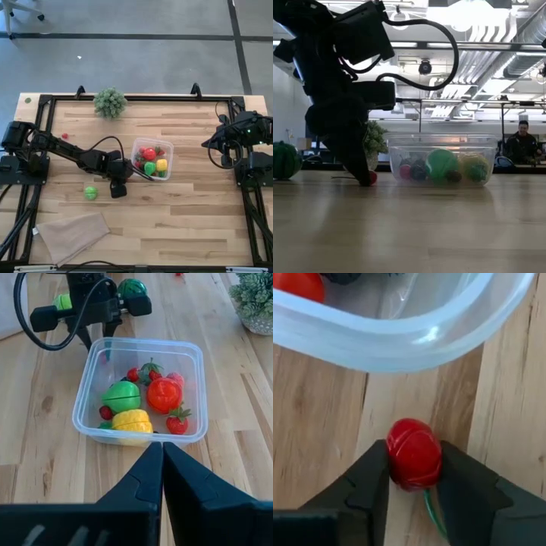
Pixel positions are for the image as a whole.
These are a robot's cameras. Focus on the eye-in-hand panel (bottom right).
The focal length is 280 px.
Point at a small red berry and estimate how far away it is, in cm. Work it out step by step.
Position in the image: (414, 454)
Edge pixels: (409, 418), (420, 488)
Size in pixels = √((420 - 409)² + (488 - 418)²) = 71 px
True size ≈ 2.4 cm
Distance from the camera = focal length × true size / size in pixels = 280 × 2.4 / 71 = 9.5 cm
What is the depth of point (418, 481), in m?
0.094
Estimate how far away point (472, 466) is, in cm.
8.2
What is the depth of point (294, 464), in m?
0.111
